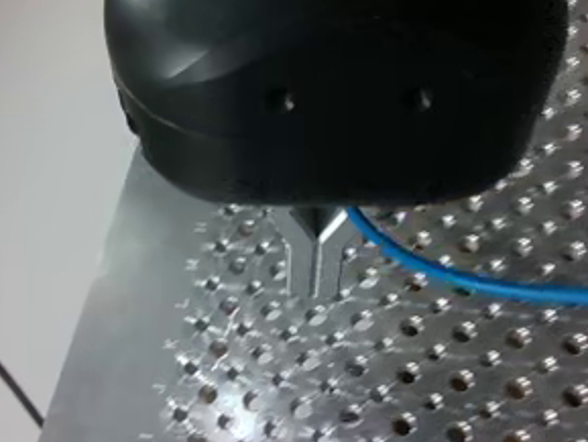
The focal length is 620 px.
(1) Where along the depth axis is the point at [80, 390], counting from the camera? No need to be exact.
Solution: 27 cm
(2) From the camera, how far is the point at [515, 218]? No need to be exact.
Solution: 27 cm
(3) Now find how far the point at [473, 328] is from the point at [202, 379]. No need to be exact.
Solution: 11 cm
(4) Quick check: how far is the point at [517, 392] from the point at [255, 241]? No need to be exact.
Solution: 13 cm
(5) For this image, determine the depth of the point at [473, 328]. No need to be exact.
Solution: 25 cm
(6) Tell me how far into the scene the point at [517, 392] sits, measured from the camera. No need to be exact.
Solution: 24 cm
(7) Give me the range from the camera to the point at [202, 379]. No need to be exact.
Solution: 26 cm
